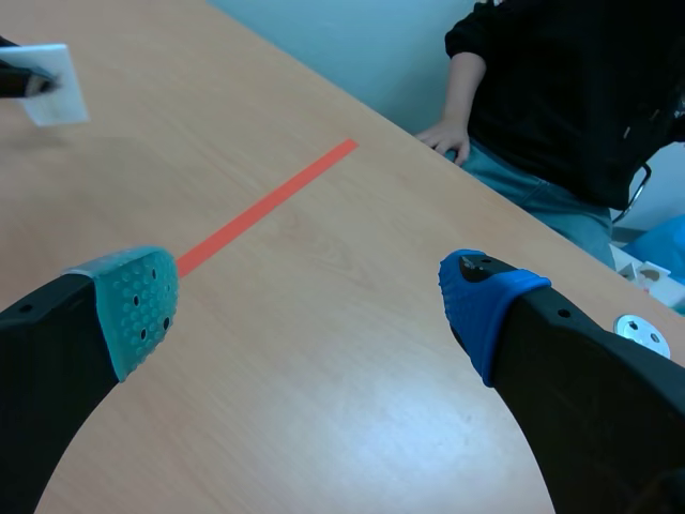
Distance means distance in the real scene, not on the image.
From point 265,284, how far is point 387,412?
0.177m

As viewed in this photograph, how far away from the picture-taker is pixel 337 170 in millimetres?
568

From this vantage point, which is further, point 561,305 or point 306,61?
point 306,61

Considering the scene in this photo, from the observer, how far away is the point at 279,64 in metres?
0.675

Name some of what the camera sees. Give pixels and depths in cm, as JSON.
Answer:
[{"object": "card", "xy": [71, 104], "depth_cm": 43.1}]

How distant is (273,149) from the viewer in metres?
0.559

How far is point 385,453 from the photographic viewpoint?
372 mm

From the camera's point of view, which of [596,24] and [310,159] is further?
[596,24]

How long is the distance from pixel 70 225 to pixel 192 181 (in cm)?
13.4

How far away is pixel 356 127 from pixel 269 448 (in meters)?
0.462

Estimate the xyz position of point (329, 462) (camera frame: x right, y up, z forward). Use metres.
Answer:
(-0.017, -0.177, 0.355)

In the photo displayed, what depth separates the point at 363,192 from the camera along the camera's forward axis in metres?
0.558

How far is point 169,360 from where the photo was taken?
36.9 cm

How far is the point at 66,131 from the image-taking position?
1.592ft

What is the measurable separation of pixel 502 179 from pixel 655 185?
0.668 m

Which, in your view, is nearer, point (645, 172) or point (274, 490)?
point (274, 490)

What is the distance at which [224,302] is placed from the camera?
415mm

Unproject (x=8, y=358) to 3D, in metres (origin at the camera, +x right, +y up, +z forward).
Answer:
(-0.062, -0.019, 0.075)
